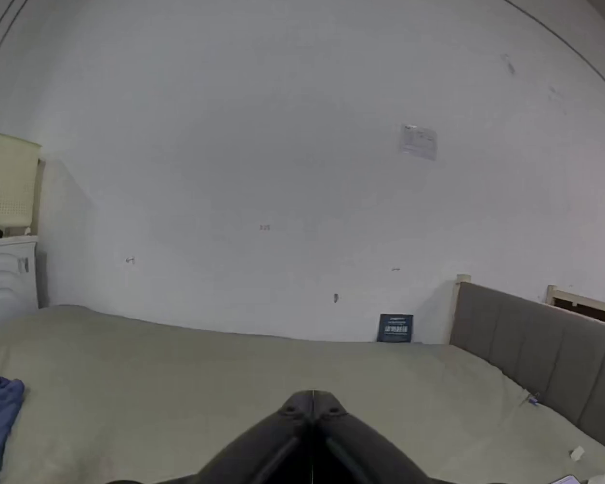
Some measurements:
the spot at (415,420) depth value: 54.3 centimeters
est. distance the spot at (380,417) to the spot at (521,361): 54.1 centimeters
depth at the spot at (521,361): 64.5 centimeters
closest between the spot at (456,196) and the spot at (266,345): The spot at (266,345)
